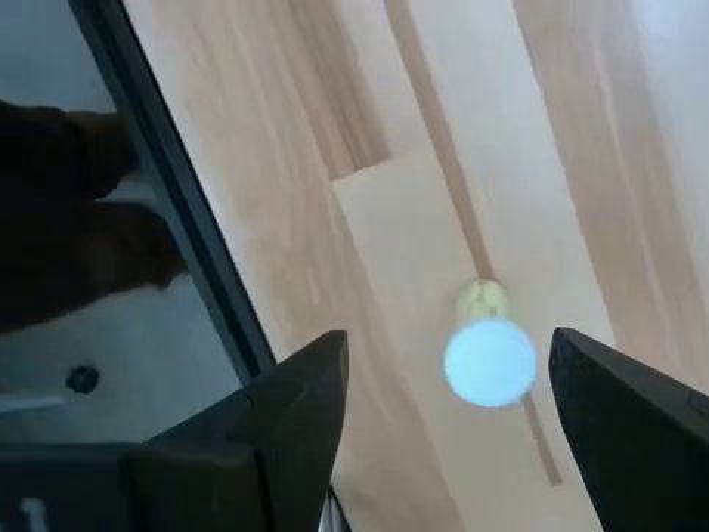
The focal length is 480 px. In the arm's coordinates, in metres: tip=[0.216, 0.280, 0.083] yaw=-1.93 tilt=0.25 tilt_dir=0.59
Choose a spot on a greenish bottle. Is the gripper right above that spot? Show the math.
Greenish bottle: pixel (489, 359)
Spot straight below the gripper: (476, 268)
Error right in the image: about 0.008 m
Error up in the image: about -0.013 m
Image right, in the arm's axes = (cos(yaw), sin(yaw)) = (cos(-1.93), sin(-1.93)) = (-0.352, -0.936)
Image up, in the arm's axes = (-sin(yaw), cos(yaw)) = (0.936, -0.352)
Move = error right * image right + error up * image up = 0.008 * (-0.352, -0.936) + (-0.013) * (0.936, -0.352) = (-0.015, -0.003) m
Goal = tip + move = (0.216, 0.280) + (-0.015, -0.003) = (0.201, 0.277) m
Distance to move = sqrt((-0.015)^2 + (-0.003)^2) = 0.015 m
Lined up (within 0.02 m)? 0.015 < 0.02, so yes
